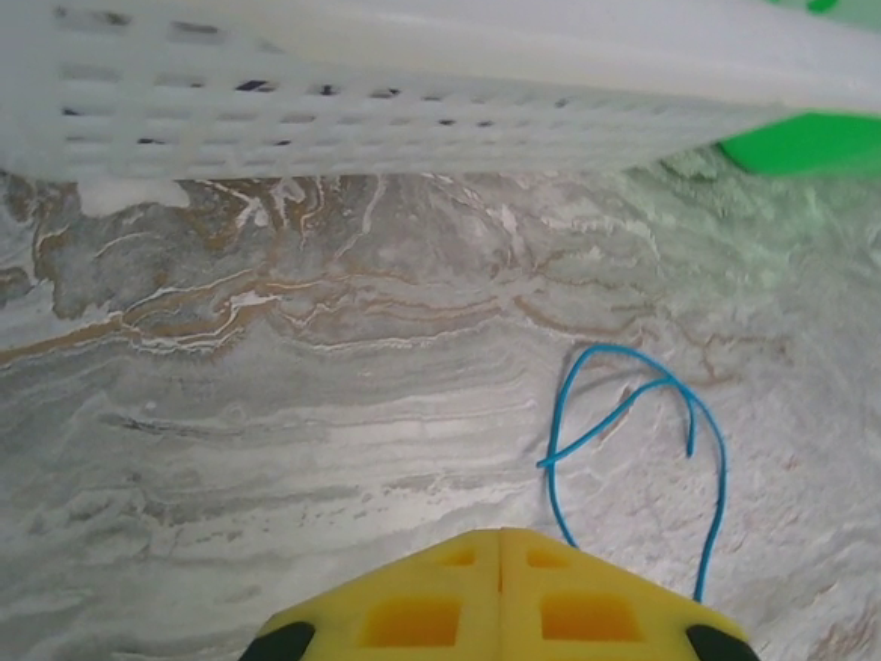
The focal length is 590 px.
Q1. Say the white basket near <145, 76> is blown rightward. Does it drift toward the edge or the middle of the image?
A1. the middle

Q2. Which half, bottom or top, does the green basket near <809, 144> occupy after the frame is given a three-quarter turn anticlockwise?
A2. bottom

Q3. Should a centred tool travel towards or away from the left side of the frame to grab the green basket near <809, 144>?
A3. away from

